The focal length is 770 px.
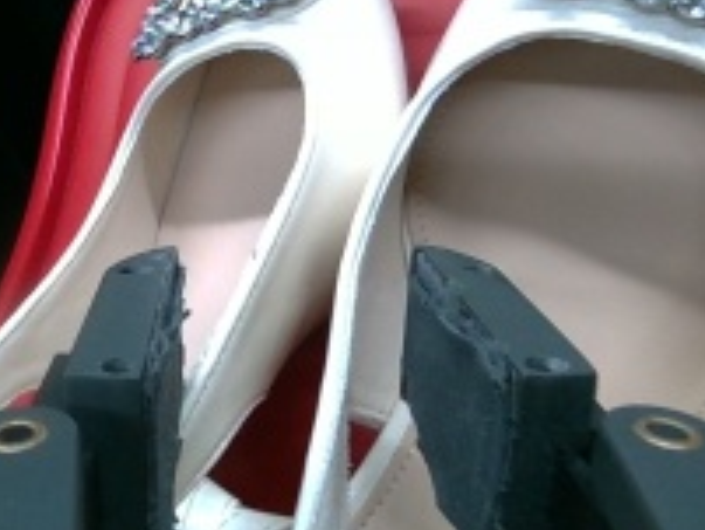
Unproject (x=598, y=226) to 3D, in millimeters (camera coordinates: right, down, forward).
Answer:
(50, -8, 167)

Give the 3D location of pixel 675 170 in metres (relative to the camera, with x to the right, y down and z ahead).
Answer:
(0.063, -0.019, 0.163)

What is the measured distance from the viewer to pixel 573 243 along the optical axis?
169mm

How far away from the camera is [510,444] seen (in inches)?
3.33

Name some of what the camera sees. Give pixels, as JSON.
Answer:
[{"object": "white shoes", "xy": [471, 201]}]

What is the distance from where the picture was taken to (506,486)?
8.5 cm

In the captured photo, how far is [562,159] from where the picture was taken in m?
0.169

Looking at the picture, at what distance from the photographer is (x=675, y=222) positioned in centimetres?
16.3

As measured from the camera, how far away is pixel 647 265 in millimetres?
164

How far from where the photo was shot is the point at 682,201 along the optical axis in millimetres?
163

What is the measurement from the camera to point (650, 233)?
0.165 metres
